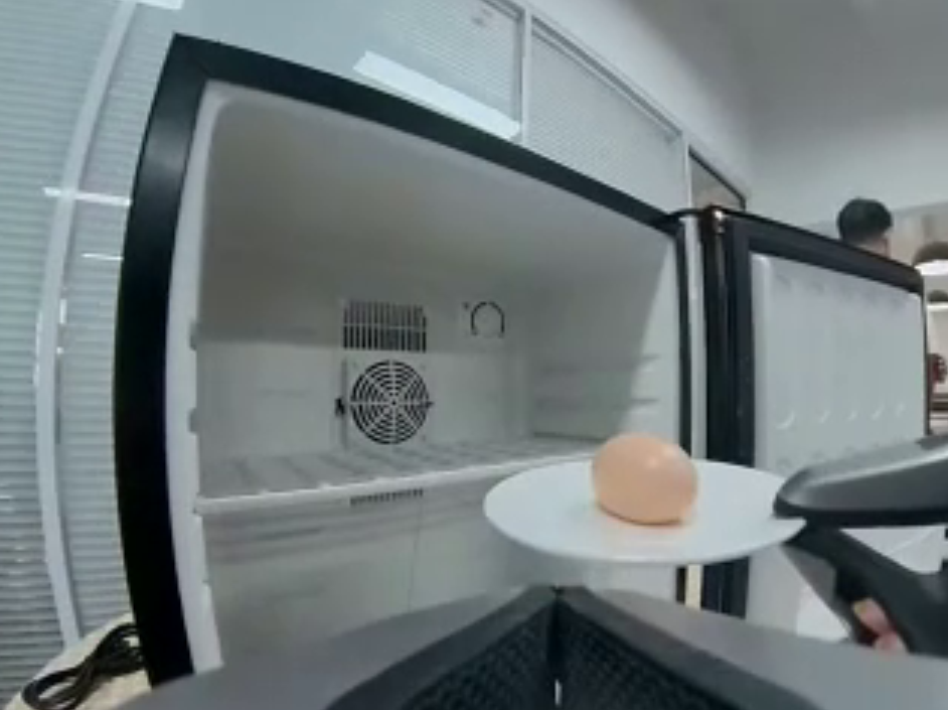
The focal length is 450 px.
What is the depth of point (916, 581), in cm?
12.7
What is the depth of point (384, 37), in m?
1.031
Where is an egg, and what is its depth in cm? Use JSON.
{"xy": [647, 478], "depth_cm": 19.7}
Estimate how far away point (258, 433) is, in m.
0.353
